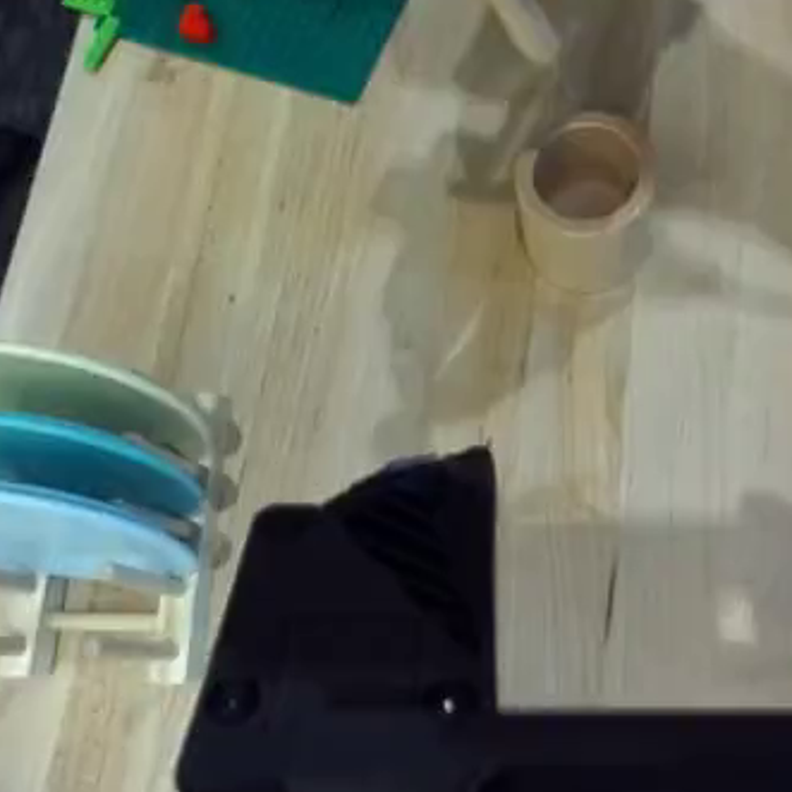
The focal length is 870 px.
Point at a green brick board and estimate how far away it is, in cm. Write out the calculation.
Position in the image: (257, 3)
Endpoints: (123, 34), (388, 34)
Size in the image = 388 - 123 = 265 px
Real size ≈ 14.7 cm
Depth = focal length · real size / size in the image = 870 · 14.7 / 265 = 48.3 cm
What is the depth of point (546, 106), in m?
0.43
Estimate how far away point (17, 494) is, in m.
0.28
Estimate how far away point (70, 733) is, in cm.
37.3
